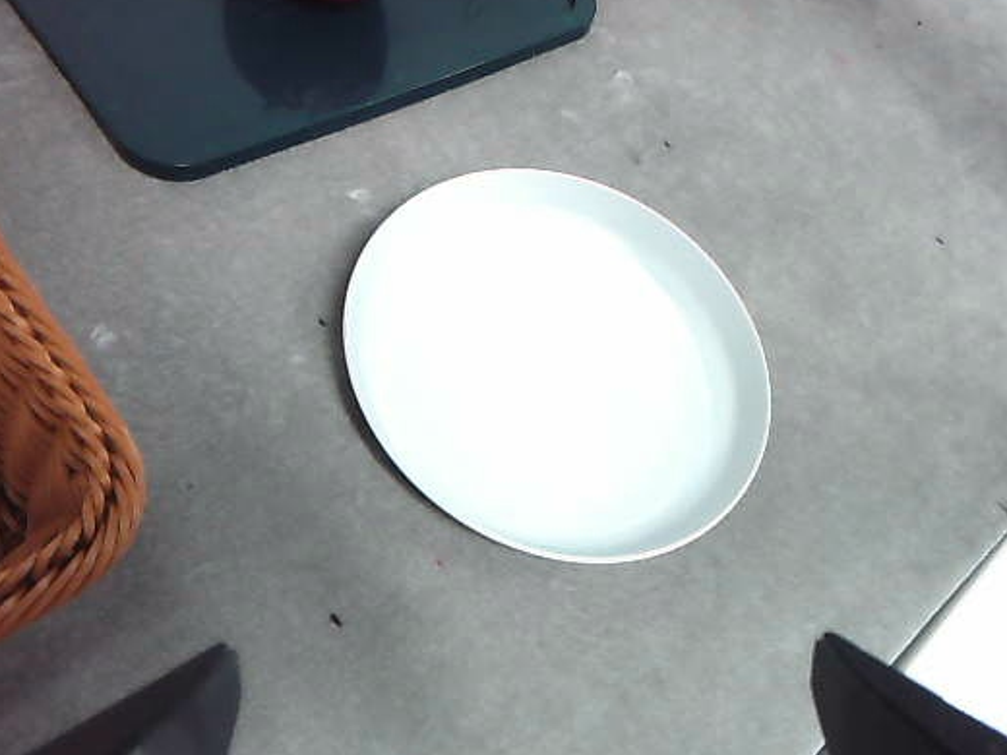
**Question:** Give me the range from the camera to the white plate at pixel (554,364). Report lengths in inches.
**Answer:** 14.9 inches

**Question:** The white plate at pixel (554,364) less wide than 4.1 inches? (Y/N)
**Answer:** N

